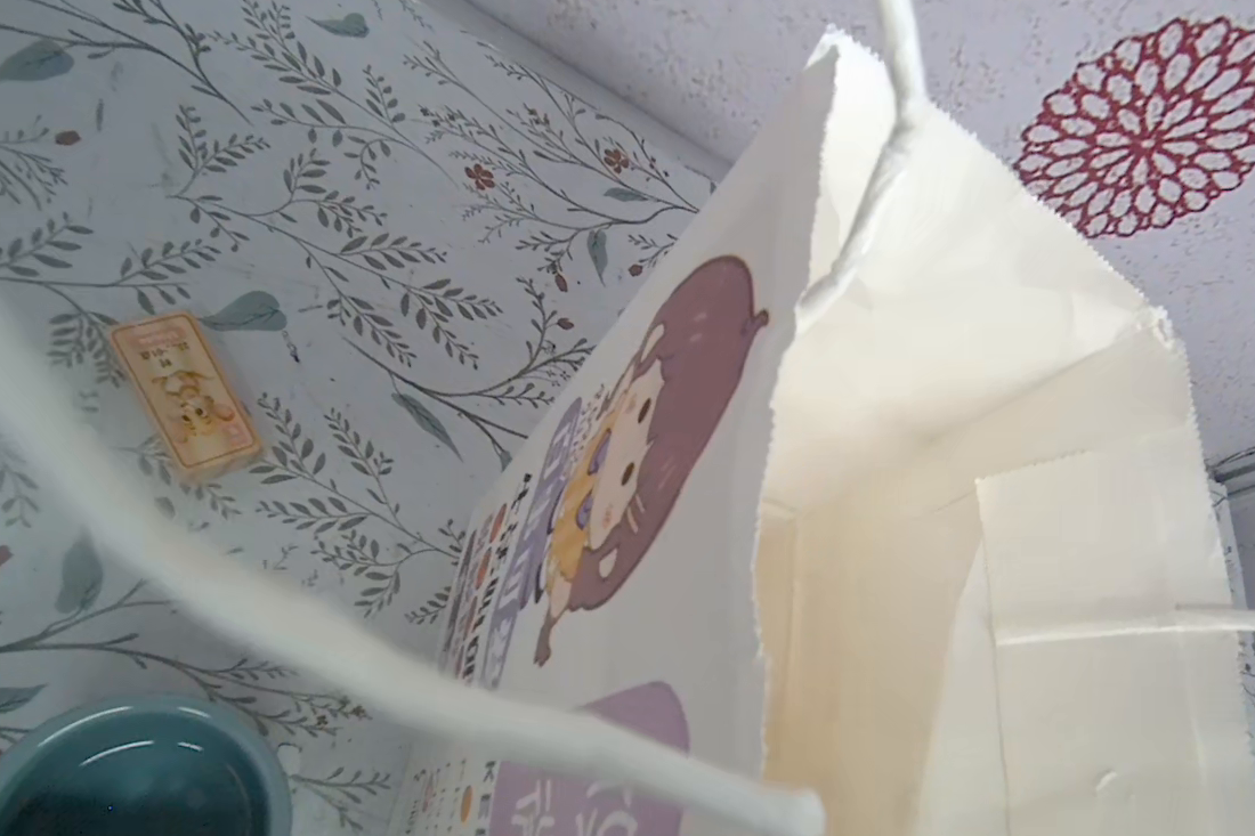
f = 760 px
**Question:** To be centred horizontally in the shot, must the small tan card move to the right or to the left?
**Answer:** right

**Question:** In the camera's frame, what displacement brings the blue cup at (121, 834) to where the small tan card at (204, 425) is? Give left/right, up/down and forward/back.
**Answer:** 1 millimeter right; 133 millimeters up; 40 millimeters forward

